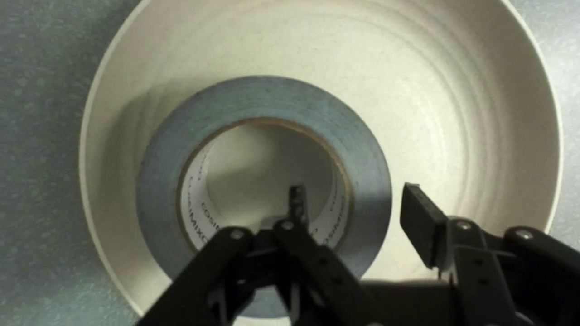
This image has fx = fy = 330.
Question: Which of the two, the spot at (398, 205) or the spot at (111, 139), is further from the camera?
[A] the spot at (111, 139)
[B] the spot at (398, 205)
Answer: B

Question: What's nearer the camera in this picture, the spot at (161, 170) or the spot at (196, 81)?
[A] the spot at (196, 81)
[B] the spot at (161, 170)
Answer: B

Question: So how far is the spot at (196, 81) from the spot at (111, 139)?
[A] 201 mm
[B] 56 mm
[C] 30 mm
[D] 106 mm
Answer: B

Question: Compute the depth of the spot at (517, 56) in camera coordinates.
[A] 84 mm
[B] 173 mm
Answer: B

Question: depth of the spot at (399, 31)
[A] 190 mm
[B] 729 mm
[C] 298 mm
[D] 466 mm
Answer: A

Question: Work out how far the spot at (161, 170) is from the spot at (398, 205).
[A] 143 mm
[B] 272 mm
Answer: A

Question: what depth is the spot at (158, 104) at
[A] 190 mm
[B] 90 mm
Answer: A

